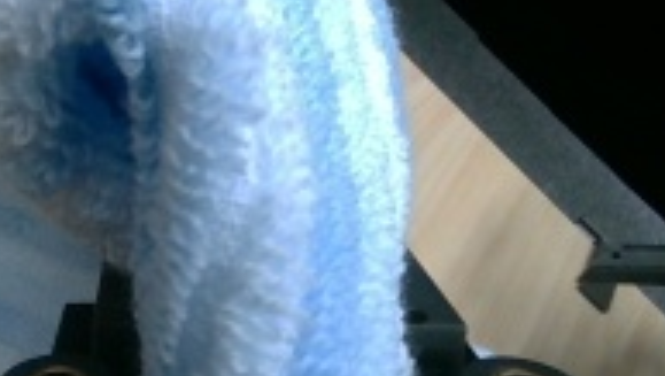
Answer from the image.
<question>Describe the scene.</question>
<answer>A fluffy blue and white striped towel hangs close to the camera, filling much of the view. Behind it is a light wood-look surface with a dark grey border, and the top right is black. Black gripper parts show along the bottom edge.</answer>
<question>Say whether the towel located at (208, 150) is located less than 9cm from the camera that shot this. Answer yes or no.</question>
<answer>yes</answer>
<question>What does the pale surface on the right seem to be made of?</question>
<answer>Wood or wood-look laminate</answer>
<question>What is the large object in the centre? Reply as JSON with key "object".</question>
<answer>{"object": "towel"}</answer>
